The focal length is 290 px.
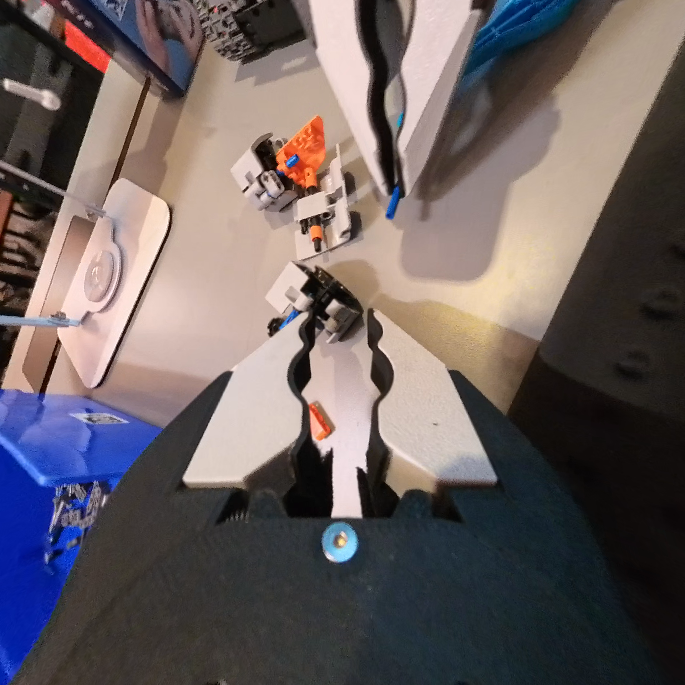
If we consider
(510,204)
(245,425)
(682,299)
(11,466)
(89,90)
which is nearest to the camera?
(245,425)

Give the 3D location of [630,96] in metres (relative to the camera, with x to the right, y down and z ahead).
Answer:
(0.126, -0.107, 0.125)

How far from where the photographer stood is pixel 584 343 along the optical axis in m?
0.11

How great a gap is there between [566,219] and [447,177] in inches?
2.53

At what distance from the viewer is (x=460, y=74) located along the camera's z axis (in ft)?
0.36

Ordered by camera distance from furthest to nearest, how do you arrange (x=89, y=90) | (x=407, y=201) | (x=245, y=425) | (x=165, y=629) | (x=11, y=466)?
(x=89, y=90) > (x=11, y=466) > (x=407, y=201) > (x=245, y=425) > (x=165, y=629)

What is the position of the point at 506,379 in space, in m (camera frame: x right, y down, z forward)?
(0.076, 0.017, 0.134)

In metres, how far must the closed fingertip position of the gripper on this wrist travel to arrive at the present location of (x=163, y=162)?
0.32

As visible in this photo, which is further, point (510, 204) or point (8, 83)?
point (8, 83)

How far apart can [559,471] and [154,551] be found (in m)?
0.13

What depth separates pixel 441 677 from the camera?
1.44 inches

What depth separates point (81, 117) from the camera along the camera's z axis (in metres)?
1.05

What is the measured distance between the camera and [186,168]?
0.969 feet

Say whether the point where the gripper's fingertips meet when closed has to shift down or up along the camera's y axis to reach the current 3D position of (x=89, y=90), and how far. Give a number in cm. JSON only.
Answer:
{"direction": "up", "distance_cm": 89.4}

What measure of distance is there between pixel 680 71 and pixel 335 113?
0.18 m

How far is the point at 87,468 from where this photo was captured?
137mm

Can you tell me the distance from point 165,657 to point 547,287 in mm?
164

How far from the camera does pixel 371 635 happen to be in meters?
0.04

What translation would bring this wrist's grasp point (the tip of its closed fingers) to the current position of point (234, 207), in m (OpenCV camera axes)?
(-0.094, -0.101, 0.098)

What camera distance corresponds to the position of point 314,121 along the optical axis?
17.5 centimetres

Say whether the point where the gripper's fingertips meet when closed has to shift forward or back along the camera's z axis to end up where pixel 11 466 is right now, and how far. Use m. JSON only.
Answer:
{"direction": "forward", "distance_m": 0.145}

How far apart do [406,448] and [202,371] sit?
0.708 feet

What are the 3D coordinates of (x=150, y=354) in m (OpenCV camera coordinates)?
(-0.188, 0.012, 0.281)

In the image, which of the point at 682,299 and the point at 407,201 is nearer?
the point at 682,299

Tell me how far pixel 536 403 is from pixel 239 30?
1.118 ft

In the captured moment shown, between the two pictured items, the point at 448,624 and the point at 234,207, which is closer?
the point at 448,624

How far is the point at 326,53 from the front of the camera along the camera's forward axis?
116mm
